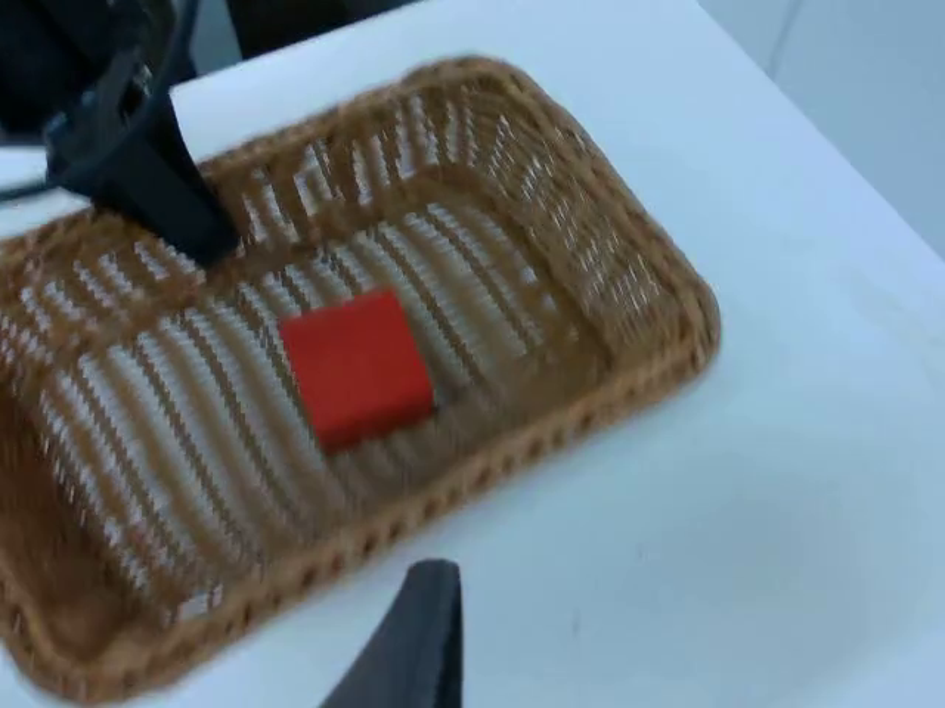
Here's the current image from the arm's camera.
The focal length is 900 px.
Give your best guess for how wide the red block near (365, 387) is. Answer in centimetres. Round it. Approx. 7 cm.
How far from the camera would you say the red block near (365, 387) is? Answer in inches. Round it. Approx. 21 in.
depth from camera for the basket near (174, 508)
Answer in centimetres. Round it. Approx. 56 cm.
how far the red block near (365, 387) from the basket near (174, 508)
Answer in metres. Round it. Approx. 0.14 m.
